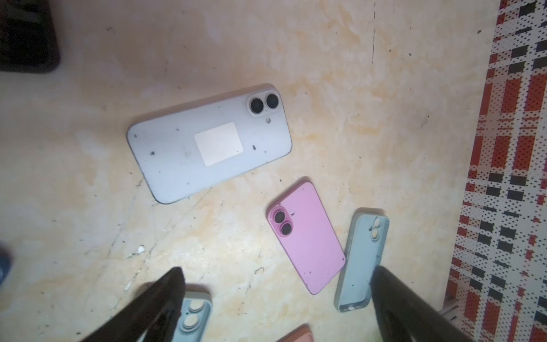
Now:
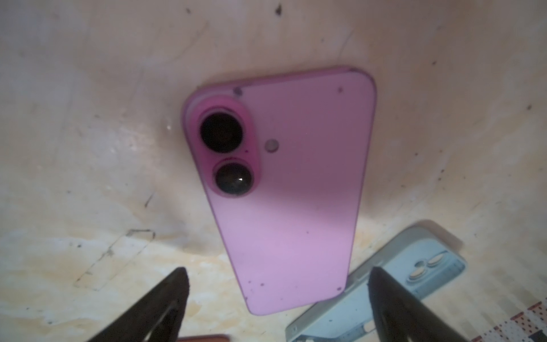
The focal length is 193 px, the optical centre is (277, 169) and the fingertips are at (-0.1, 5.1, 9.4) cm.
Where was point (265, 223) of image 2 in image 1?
[300, 240]
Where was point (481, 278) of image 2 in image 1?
[410, 221]
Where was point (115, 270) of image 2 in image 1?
[252, 296]
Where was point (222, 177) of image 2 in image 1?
[283, 230]
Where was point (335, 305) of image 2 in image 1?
[346, 270]
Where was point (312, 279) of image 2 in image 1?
[328, 259]
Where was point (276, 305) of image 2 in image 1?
[320, 283]
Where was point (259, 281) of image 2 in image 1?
[308, 271]
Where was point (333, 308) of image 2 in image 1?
[346, 272]
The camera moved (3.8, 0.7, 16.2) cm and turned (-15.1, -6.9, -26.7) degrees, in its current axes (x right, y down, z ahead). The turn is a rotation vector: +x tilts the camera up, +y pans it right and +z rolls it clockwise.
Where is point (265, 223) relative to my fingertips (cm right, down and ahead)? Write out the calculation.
Same point in image 1: (300, 240)
Lens distortion: small, but non-square pixels can throw off triangulation
Estimated depth ≈ 9.6 cm
Right of the camera ≈ -0.6 cm
Down from the camera ≈ 2.5 cm
Offset = (right, down, depth) − fingertips = (-0.6, 2.5, 9.6) − (-0.1, 5.1, 9.4) = (-0.5, -2.6, 0.2) cm
Between the fingers? no
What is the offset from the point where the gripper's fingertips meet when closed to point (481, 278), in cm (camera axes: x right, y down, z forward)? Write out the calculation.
Same point in image 1: (410, 221)
Lens distortion: small
Without the rotation = (410, 221) rotated by (15.1, 6.9, 26.7) degrees = (407, 232)
Shift in x = 407 − 481 = -74 px
Pixels from centre = 407 − 277 = 130 px
Depth = (focal length × move right − pixels from centre × move ahead) ÷ shift = (193 × 3.8 − 130 × 16.2) ÷ (-74) = (733.4 − 2106) ÷ (-74) = -1372.6 ÷ (-74) = 18.5 cm
Right of the camera ≈ 19.6 cm
Down from the camera ≈ 9.8 cm
Offset = (right, down, depth) − fingertips = (19.6, 9.8, 18.5) − (-0.1, 5.1, 9.4) = (19.7, 4.7, 9.1) cm
Between the fingers? no
